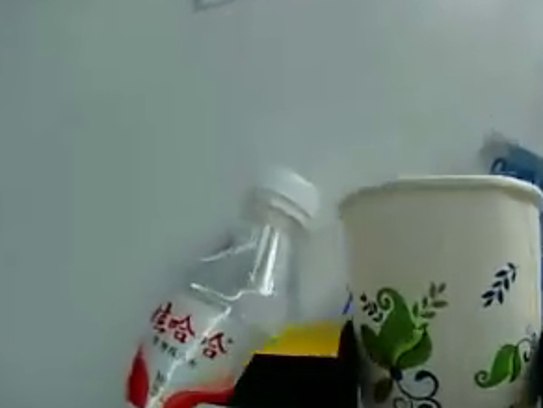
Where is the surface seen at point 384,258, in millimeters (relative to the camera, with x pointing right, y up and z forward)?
(26, -13, 90)

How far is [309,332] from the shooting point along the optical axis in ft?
0.34

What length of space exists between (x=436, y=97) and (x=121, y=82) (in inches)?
9.44

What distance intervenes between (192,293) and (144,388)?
1.58 inches

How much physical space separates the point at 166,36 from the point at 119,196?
6.00 inches

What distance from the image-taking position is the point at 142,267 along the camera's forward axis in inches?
8.27

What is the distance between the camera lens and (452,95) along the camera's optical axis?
8.78 inches

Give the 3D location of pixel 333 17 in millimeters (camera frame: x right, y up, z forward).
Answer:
(41, 145, 285)

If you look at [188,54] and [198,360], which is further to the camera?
[188,54]

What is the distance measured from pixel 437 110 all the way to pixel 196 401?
20.4 cm

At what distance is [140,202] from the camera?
23.1cm

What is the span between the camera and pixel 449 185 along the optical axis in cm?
8.3

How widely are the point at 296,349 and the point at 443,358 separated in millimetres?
37

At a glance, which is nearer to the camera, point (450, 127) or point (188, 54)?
point (450, 127)

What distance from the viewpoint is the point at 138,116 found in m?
0.27

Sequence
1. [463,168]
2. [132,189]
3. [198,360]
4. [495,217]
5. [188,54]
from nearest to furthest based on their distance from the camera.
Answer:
[495,217], [198,360], [463,168], [132,189], [188,54]

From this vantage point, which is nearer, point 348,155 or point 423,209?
point 423,209

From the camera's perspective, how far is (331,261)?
0.620 feet

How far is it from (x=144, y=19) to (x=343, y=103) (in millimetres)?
228

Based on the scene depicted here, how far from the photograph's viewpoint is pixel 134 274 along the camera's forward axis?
8.22 inches

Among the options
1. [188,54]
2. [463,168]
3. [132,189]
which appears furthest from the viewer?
[188,54]

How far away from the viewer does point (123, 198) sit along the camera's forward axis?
0.24m

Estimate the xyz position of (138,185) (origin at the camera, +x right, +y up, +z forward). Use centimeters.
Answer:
(-8.5, 0.9, 23.8)
